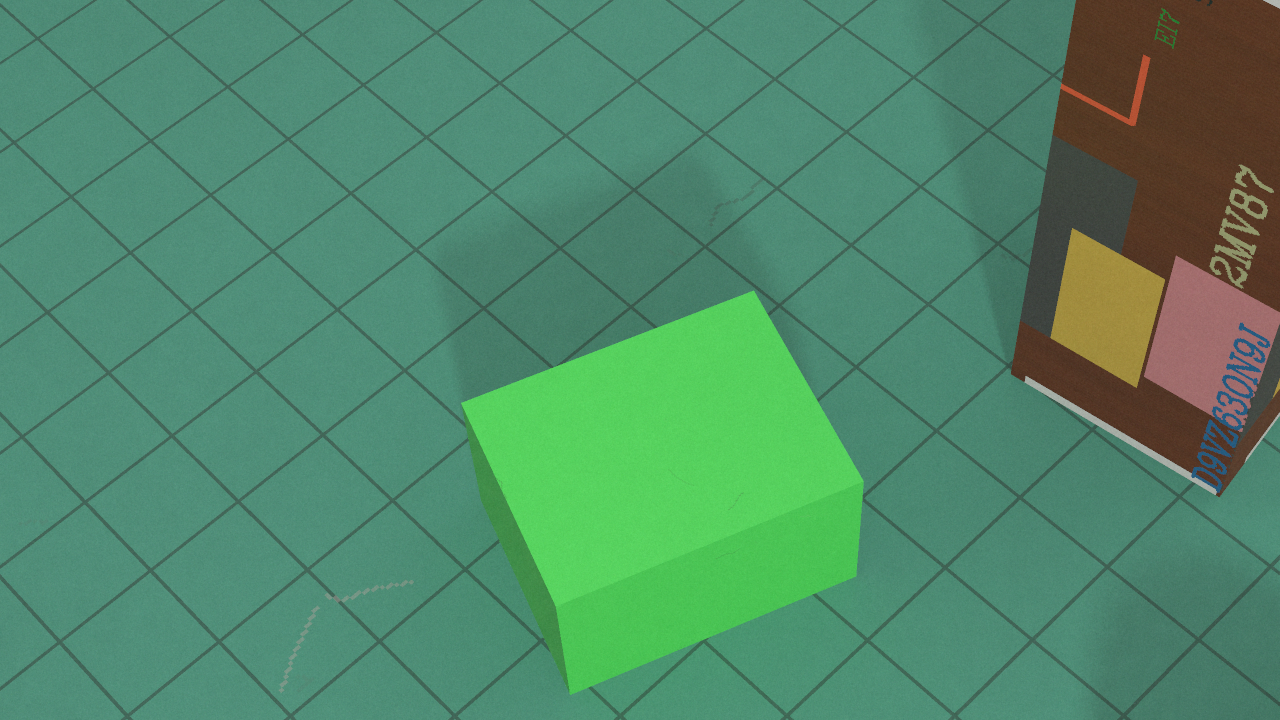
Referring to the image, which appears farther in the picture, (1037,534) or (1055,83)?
(1055,83)

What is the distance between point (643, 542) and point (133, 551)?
8.1 centimetres

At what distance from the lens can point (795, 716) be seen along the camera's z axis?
303mm

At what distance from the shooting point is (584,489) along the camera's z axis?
0.961 ft

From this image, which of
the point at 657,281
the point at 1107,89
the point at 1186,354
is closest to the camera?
the point at 1107,89

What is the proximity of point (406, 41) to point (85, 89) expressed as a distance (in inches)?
2.13

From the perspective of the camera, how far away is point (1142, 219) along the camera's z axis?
28.4 centimetres

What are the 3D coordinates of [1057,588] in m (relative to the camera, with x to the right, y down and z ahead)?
(0.059, 0.032, 0.312)

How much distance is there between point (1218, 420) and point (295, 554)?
132mm

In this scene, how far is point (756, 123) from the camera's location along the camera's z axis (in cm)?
36.1

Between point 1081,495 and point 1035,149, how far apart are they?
64 mm

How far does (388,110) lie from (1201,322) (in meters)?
0.142

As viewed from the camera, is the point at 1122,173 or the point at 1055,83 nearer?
the point at 1122,173

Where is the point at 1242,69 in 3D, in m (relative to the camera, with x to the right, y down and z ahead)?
(0.069, -0.033, 0.253)

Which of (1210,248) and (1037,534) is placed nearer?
(1210,248)

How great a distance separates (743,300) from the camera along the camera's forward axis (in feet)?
1.013

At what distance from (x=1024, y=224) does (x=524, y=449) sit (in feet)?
0.317

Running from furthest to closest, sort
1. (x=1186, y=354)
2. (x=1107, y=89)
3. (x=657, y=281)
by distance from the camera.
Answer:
(x=657, y=281), (x=1186, y=354), (x=1107, y=89)

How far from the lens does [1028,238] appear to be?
1.133 ft

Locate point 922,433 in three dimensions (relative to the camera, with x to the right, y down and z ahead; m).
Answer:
(0.042, 0.011, 0.327)

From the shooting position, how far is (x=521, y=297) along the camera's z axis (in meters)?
0.343

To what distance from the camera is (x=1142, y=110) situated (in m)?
0.269

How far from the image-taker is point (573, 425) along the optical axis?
29.9cm
